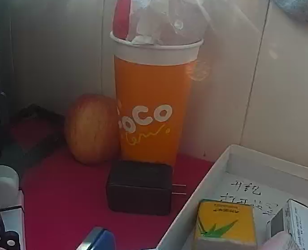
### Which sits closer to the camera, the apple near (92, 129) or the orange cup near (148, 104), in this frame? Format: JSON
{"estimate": "orange cup"}

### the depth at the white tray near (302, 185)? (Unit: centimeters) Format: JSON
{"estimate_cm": 29.0}

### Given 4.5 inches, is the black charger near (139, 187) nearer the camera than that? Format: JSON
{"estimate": false}

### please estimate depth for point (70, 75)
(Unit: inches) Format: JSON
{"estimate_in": 15.2}

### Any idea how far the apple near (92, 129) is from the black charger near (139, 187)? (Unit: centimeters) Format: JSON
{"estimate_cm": 9.0}

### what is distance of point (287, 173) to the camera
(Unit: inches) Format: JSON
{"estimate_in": 11.7}

